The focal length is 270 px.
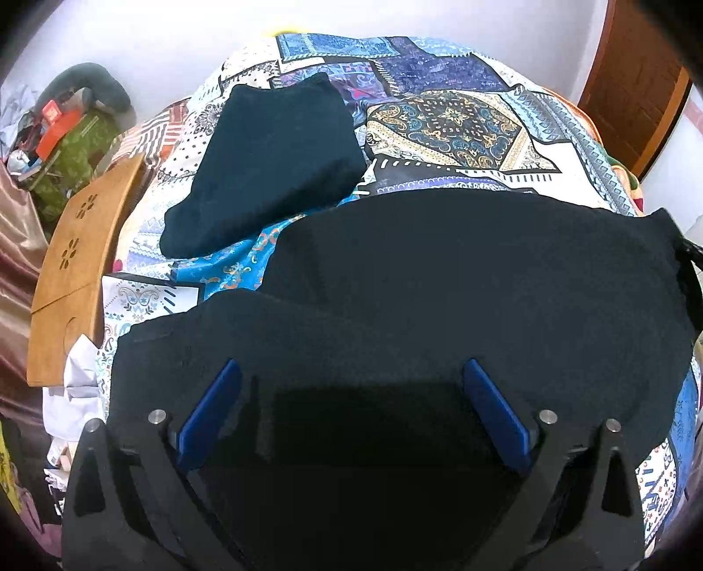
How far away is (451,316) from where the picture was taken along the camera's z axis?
0.432 feet

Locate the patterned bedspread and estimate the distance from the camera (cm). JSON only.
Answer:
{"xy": [439, 123], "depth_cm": 26.0}

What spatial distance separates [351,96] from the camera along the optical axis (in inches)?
15.73

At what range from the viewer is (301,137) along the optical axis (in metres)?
0.280

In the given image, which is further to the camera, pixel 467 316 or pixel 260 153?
pixel 260 153

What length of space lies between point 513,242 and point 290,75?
1.613 ft

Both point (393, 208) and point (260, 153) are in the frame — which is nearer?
point (393, 208)

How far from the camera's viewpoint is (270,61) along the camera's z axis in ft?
1.265

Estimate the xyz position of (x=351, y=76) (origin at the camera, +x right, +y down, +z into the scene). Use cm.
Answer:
(-0.2, -38.4, 39.4)

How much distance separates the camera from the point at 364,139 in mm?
248

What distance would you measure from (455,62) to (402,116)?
0.972 ft

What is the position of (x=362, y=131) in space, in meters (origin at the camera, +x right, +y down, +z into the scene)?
(0.010, -0.163, 0.258)

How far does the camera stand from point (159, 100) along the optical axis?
878 mm

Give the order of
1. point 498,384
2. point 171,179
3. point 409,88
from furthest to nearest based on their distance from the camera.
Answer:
1. point 409,88
2. point 171,179
3. point 498,384

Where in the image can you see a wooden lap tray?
(79, 272)

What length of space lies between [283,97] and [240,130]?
0.097m

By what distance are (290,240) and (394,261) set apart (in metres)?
0.078

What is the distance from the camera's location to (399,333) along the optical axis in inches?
5.27

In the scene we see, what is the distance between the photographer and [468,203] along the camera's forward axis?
0.162 m
